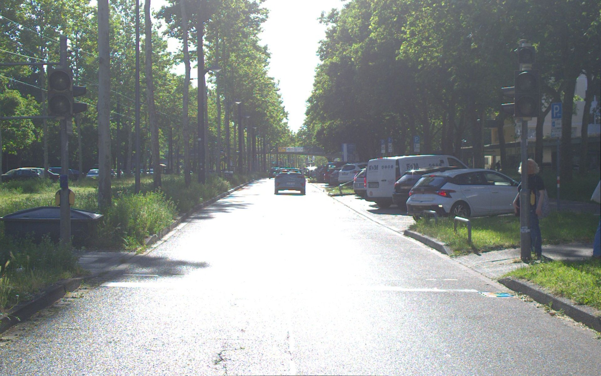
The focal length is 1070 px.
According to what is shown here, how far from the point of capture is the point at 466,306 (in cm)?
1212

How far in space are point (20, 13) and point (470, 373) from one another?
53100 millimetres

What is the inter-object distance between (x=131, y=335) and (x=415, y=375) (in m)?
2.90

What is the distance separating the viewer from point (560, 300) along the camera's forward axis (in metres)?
12.1

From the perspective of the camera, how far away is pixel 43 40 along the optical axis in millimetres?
67229

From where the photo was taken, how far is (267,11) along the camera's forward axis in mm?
70083

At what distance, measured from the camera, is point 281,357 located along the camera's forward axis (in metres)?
8.60

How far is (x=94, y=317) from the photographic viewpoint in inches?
420

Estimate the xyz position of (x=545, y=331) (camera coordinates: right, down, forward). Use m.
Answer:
(2.36, 1.40, 10.27)

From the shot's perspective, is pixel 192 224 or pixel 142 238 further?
pixel 192 224

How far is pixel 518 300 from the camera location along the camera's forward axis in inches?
505

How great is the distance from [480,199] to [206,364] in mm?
20946

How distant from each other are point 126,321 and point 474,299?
14.5 feet

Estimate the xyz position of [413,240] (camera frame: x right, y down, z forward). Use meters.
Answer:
(2.42, 1.19, 22.58)

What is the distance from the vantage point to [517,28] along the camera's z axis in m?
38.2

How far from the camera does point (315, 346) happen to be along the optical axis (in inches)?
364

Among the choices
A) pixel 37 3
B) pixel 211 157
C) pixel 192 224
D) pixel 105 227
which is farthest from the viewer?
pixel 37 3

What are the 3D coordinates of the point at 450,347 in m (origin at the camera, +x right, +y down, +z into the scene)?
(1.31, 1.40, 9.29)

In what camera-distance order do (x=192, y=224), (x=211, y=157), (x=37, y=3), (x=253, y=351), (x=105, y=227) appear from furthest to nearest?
(x=37, y=3) > (x=211, y=157) > (x=192, y=224) > (x=105, y=227) > (x=253, y=351)

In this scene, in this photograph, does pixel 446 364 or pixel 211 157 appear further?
pixel 211 157

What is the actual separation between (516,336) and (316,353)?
2.17 m

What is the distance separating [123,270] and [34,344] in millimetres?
6367

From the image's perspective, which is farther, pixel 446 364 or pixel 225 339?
pixel 225 339
